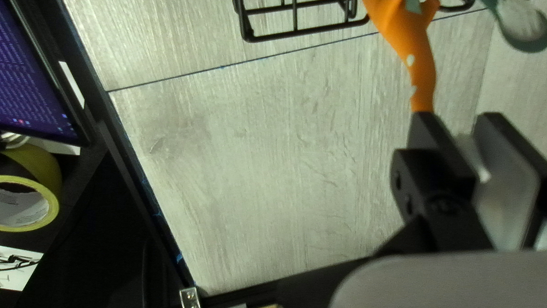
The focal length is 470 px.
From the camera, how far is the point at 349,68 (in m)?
0.38

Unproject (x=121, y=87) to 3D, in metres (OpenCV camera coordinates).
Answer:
(-0.112, -0.049, 0.352)

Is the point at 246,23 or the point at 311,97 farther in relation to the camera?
the point at 311,97

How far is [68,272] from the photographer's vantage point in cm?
110.5

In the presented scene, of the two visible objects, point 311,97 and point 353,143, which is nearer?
point 311,97

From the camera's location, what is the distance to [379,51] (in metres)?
0.38

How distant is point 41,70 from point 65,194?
0.33 m

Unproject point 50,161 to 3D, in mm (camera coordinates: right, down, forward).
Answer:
(-253, 8, 543)

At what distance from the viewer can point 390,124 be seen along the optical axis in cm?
43.3

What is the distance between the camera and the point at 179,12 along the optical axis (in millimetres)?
321

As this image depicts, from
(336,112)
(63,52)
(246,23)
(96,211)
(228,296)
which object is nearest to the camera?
(246,23)

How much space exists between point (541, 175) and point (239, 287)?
18.95 inches

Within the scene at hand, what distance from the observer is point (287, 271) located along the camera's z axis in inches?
22.15

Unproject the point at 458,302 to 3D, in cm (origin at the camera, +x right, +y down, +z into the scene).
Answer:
(2.9, 2.3, 7.6)

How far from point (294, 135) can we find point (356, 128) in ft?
0.19

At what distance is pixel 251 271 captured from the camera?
1.804 ft

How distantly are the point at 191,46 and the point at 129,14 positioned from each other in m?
0.05

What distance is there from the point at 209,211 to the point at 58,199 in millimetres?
198

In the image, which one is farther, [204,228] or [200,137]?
[204,228]

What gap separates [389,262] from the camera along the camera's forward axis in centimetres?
8.4

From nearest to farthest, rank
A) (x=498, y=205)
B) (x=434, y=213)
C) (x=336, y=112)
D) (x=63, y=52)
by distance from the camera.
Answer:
(x=434, y=213) < (x=498, y=205) < (x=63, y=52) < (x=336, y=112)

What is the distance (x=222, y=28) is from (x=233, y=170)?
143 millimetres

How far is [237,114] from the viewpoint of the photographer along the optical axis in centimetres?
39.1
